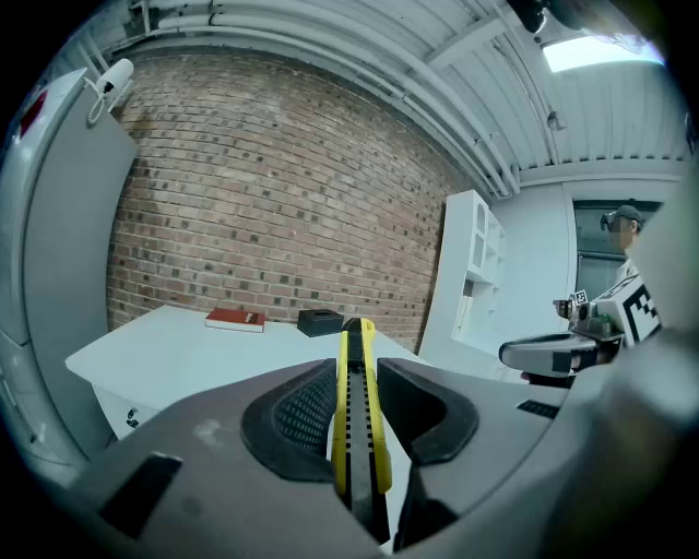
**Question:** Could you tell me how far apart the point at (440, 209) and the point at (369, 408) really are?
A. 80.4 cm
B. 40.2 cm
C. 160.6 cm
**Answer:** C

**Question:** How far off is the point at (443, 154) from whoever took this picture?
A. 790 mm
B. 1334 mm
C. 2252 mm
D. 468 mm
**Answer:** B

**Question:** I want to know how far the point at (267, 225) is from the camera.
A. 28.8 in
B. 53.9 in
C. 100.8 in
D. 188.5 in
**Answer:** A

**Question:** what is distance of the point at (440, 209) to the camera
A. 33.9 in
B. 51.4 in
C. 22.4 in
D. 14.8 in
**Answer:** B

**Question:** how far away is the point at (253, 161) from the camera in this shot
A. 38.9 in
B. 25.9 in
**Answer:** B

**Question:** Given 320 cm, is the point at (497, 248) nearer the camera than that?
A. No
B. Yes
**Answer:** B

